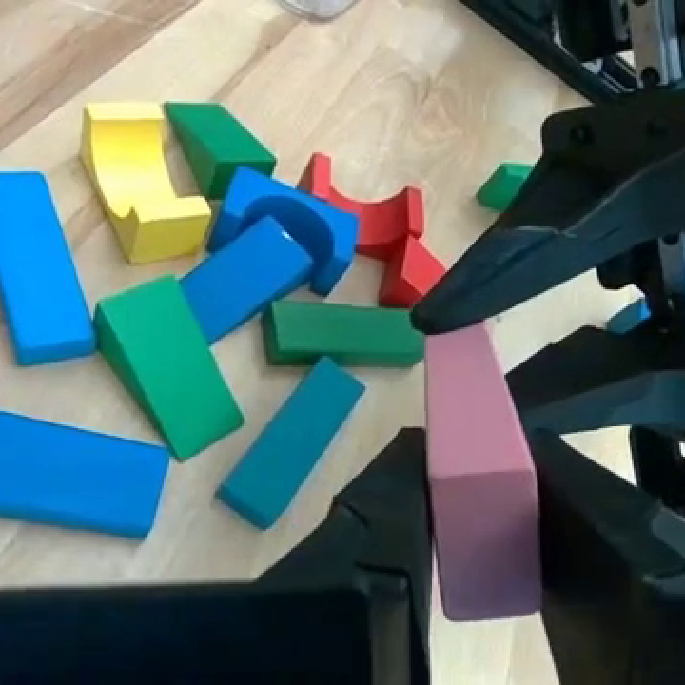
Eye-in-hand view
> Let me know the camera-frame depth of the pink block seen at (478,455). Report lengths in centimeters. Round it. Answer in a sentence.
The z-distance from the camera to the pink block seen at (478,455) is 9cm.
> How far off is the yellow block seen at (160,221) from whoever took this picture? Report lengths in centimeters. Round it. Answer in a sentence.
The picture puts the yellow block seen at (160,221) at a depth of 24cm.
